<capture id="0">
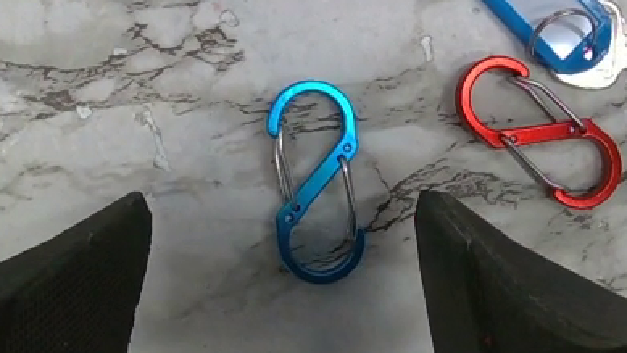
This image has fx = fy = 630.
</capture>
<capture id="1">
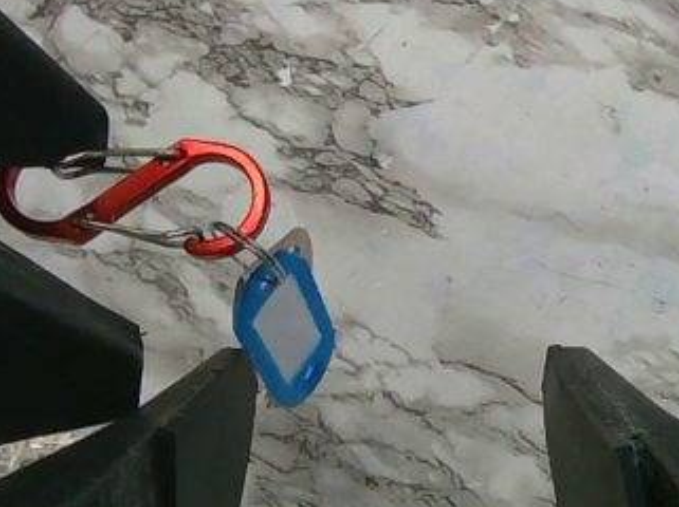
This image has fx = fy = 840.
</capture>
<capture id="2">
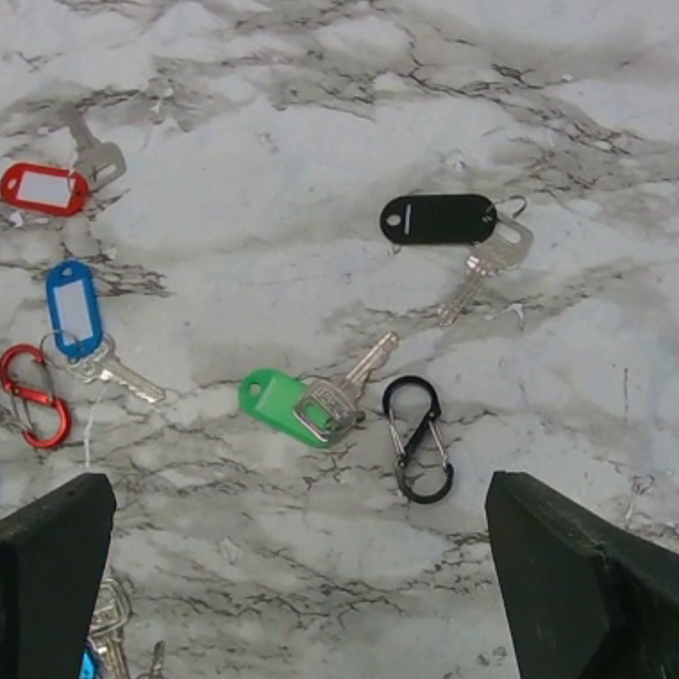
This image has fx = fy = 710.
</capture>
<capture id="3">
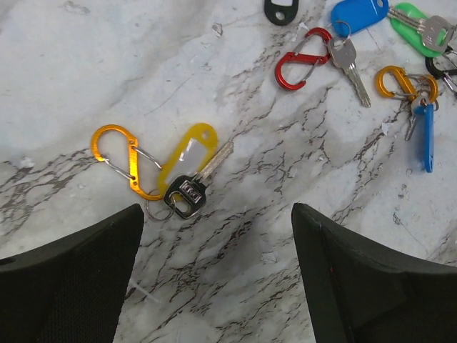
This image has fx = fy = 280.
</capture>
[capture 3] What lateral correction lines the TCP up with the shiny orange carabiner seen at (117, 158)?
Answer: 0.056 meters left
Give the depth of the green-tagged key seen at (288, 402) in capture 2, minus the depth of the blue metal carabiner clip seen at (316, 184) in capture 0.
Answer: 0.130 meters
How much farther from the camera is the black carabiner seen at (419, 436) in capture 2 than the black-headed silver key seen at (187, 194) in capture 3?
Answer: 0.122 meters
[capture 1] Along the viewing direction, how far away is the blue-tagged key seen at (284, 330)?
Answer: approximately 0.177 meters
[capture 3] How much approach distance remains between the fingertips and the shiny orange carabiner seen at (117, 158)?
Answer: approximately 0.026 meters
